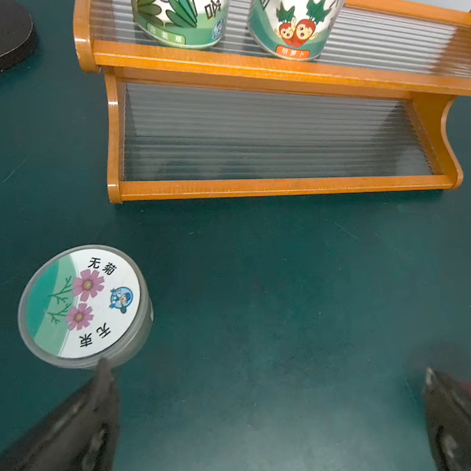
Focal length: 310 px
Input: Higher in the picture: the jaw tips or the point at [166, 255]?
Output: The point at [166, 255].
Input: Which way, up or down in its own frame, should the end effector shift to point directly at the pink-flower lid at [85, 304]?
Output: Down.
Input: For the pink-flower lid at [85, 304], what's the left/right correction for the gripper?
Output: Left by 137mm.
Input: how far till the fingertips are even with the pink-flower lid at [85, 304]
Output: 112mm.
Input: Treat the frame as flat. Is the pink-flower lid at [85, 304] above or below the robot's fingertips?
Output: Above.
